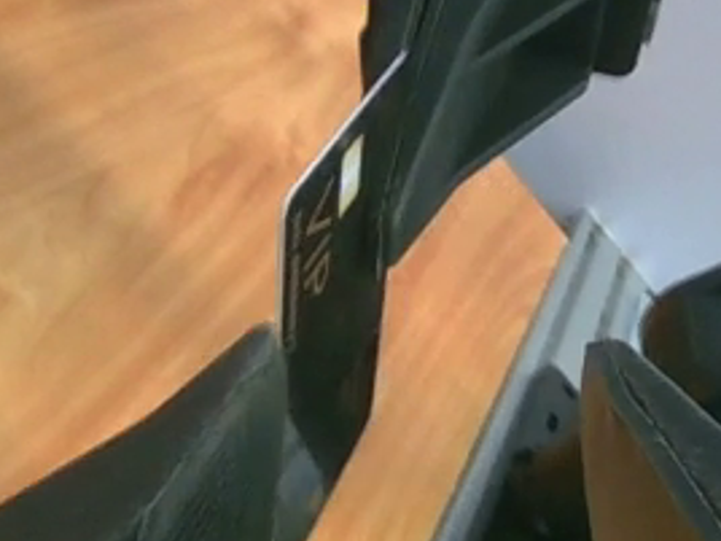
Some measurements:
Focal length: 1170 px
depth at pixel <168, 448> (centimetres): 10.6
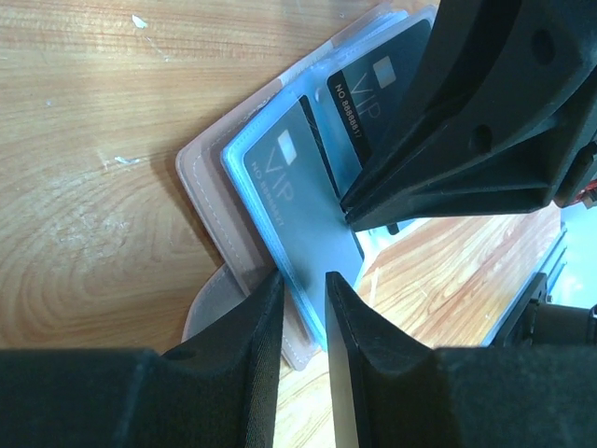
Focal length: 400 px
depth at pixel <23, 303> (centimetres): 9.7
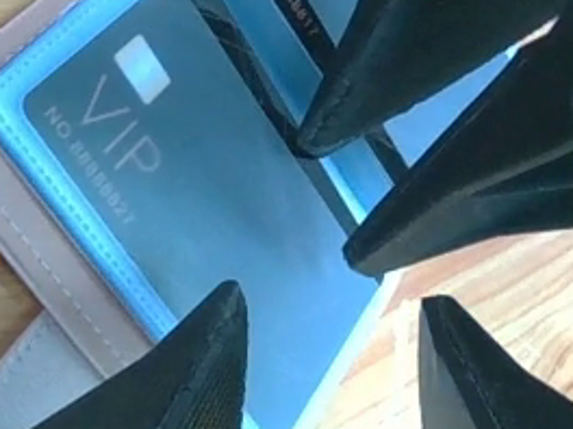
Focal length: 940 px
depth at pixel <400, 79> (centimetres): 18.3
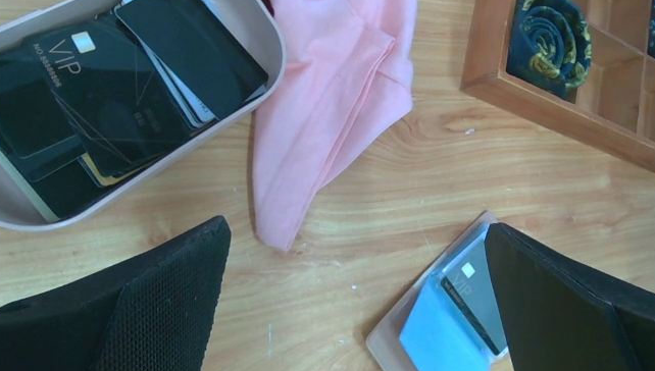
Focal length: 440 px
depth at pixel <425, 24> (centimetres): 37.0
